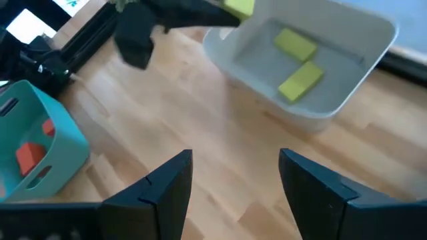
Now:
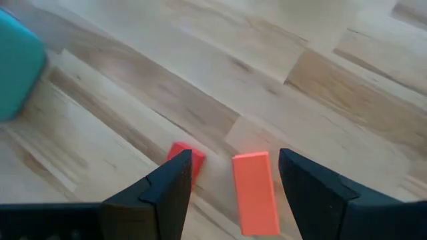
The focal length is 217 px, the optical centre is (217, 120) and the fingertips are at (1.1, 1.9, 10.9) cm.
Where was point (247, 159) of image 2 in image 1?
out of view
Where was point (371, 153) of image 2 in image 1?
out of view
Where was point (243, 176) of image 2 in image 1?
out of view
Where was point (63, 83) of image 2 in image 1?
[94, 178]
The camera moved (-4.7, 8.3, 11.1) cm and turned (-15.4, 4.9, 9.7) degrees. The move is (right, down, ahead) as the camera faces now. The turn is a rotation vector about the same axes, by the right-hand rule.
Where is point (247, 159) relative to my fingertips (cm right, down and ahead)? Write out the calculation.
Same point in image 1: out of view, so can't triangulate
Estimated depth: about 16.8 cm
Right of the camera = (x - centre x) * depth / focal length = (247 - 217) * 16.8 / 217 = 2.3 cm
Down from the camera = (y - centre y) * depth / focal length = (159 - 120) * 16.8 / 217 = 3.0 cm
From the fingertips = (right, down, depth) - fingertips = (2.3, 3.0, 16.8) - (1.1, 1.9, 10.9) = (1.2, 1.1, 5.9) cm
Between the fingers? no
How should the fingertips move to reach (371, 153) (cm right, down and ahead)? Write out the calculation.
Same point in image 1: out of view, so can't triangulate
Estimated depth: about 17.6 cm
Right of the camera = (x - centre x) * depth / focal length = (371 - 217) * 17.6 / 217 = 12.5 cm
Down from the camera = (y - centre y) * depth / focal length = (153 - 120) * 17.6 / 217 = 2.7 cm
From the fingertips = (right, down, depth) - fingertips = (12.5, 2.7, 17.6) - (1.1, 1.9, 10.9) = (11.4, 0.8, 6.7) cm
Between the fingers? no
